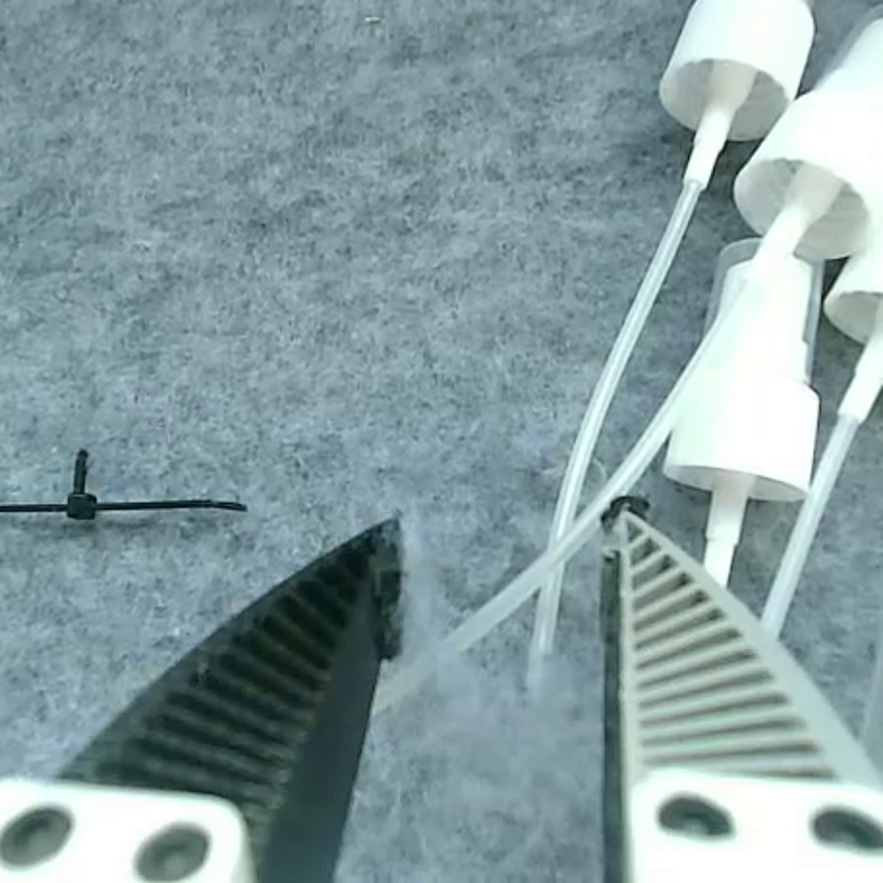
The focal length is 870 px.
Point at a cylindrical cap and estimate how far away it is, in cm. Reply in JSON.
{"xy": [750, 22], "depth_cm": 14.6}
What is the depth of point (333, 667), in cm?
10.5
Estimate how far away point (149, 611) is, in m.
0.172
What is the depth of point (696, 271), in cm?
16.3
